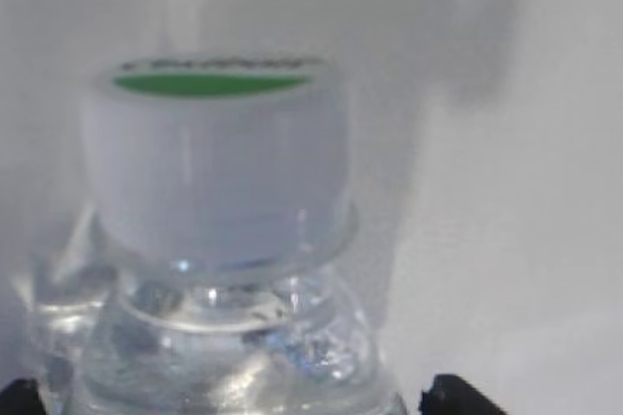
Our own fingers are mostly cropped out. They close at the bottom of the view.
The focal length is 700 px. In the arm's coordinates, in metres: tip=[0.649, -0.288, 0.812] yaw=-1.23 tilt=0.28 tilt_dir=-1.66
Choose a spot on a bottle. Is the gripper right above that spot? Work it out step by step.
Bottle: pixel (222, 231)
Where the gripper would land: (231, 398)
Gap right in the image ≈ 0.002 m
Gap up in the image ≈ 0.026 m
Image right, in the arm's axes = (cos(yaw), sin(yaw)) = (cos(-1.23), sin(-1.23)) = (0.334, -0.942)
Image up, in the arm's axes = (-sin(yaw), cos(yaw)) = (0.942, 0.334)
Move = gap right * image right + gap up * image up = 0.002 * (0.334, -0.942) + 0.026 * (0.942, 0.334) = (0.025, 0.007) m
Goal = tip + move = (0.649, -0.288) + (0.025, 0.007) = (0.674, -0.281) m
Length of the move = sqrt(0.025^2 + 0.007^2) = 0.026 m
Lined up (within 0.02 m)? 0.026 >= 0.02, so no
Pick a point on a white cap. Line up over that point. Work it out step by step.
White cap: pixel (215, 152)
Where the gripper would land: (231, 398)
Gap right in the image ≈ 0.001 m
Gap up in the image ≈ 0.040 m
Image right, in the arm's axes = (cos(yaw), sin(yaw)) = (cos(-1.23), sin(-1.23)) = (0.334, -0.942)
Image up, in the arm's axes = (-sin(yaw), cos(yaw)) = (0.942, 0.334)
Move = gap right * image right + gap up * image up = 0.001 * (0.334, -0.942) + 0.040 * (0.942, 0.334) = (0.038, 0.012) m
Goal = tip + move = (0.649, -0.288) + (0.038, 0.012) = (0.687, -0.276) m
Length of the move = sqrt(0.038^2 + 0.012^2) = 0.040 m
Lined up before the move (within 0.02 m)? 0.040 >= 0.02, so no
